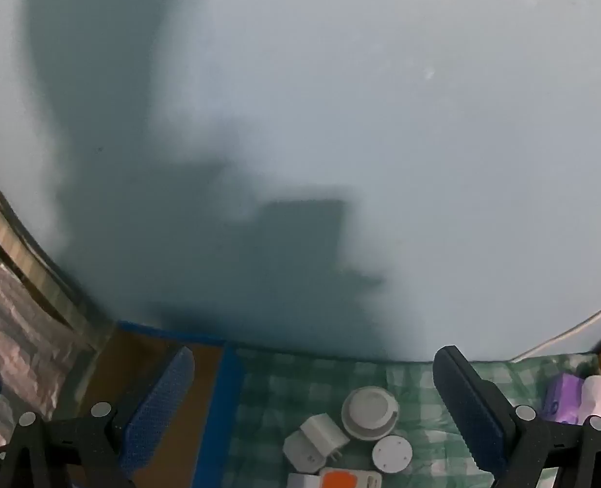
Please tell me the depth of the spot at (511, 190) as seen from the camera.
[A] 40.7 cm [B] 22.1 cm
B
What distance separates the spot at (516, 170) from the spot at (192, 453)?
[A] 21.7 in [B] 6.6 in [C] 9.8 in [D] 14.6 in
A
